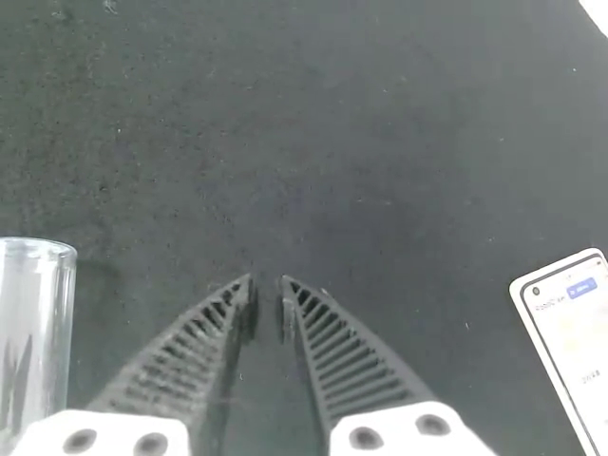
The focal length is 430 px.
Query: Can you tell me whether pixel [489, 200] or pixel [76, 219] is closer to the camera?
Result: pixel [76, 219]
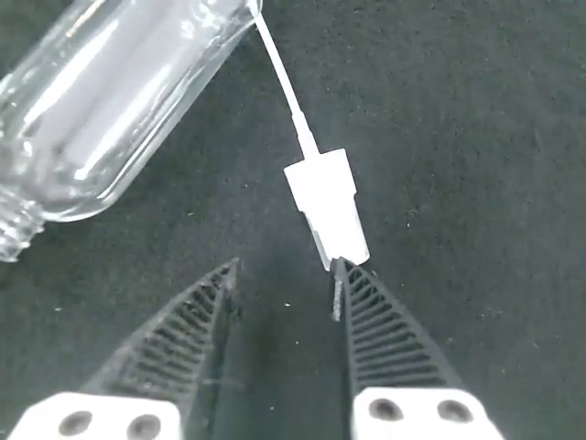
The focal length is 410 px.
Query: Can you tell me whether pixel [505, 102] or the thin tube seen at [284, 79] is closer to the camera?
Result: the thin tube seen at [284, 79]
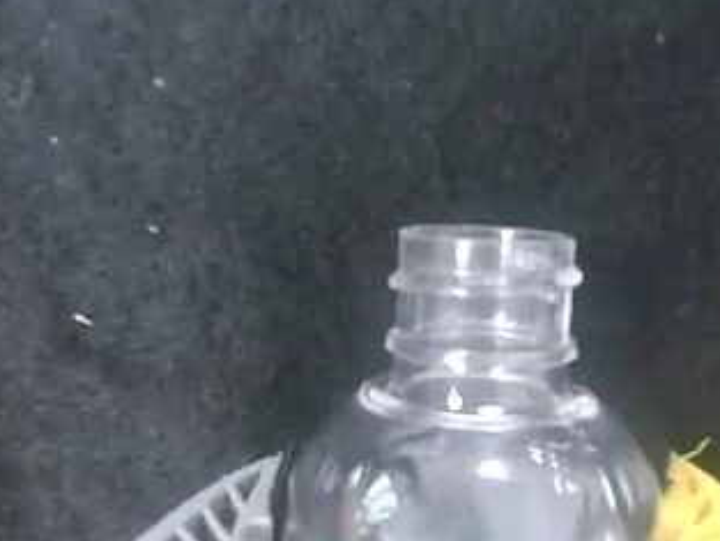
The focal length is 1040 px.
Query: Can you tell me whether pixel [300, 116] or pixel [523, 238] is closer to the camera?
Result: pixel [523, 238]
